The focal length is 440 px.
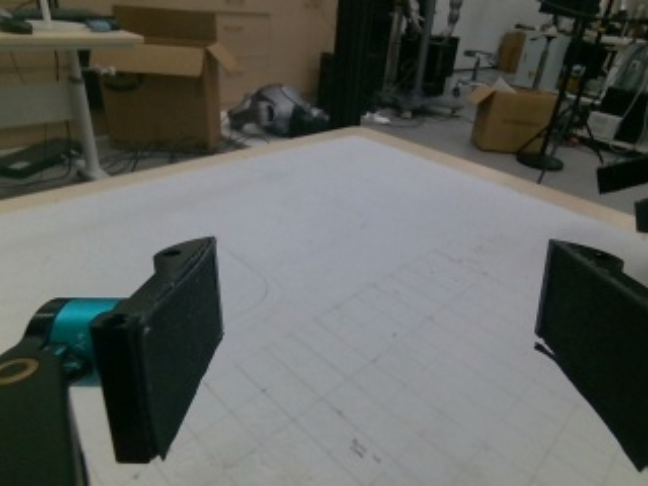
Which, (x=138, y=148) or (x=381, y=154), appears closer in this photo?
(x=381, y=154)

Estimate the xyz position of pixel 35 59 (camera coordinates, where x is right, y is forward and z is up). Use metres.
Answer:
(-1.158, 1.786, 0.737)

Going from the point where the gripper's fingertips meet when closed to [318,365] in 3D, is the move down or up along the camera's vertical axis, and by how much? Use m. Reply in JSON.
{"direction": "down", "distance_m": 0.061}

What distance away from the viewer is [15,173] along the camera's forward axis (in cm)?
190.6

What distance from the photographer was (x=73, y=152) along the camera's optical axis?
80.21 inches

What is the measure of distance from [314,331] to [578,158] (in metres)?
2.979

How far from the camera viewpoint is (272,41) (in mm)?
2881

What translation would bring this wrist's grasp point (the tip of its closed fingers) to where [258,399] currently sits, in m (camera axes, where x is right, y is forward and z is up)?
(-0.046, 0.108, -0.071)

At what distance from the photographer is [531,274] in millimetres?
344

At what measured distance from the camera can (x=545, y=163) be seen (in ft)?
8.242

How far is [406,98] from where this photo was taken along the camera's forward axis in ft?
11.419

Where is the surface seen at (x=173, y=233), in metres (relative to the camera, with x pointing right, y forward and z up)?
(-0.121, 0.356, 0.007)

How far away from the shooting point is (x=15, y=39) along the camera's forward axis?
1.201 metres

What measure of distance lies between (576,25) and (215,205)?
3400 millimetres

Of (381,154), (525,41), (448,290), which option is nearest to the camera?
(448,290)

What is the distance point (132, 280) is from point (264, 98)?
2352 mm

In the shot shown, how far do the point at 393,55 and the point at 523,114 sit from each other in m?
1.301

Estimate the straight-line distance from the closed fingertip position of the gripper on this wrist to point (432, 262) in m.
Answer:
0.247

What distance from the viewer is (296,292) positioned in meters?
0.301

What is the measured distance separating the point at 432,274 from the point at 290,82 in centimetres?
300.1

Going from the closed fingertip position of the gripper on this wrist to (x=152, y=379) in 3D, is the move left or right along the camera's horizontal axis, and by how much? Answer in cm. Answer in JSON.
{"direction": "left", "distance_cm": 3.9}

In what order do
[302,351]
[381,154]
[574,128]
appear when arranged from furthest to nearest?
[574,128] > [381,154] > [302,351]

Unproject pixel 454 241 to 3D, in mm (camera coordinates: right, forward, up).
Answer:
(114, 380, 1)

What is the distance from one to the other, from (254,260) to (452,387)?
0.168 meters

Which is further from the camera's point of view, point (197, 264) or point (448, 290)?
point (448, 290)

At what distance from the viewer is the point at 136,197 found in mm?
409

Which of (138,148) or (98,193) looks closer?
(98,193)
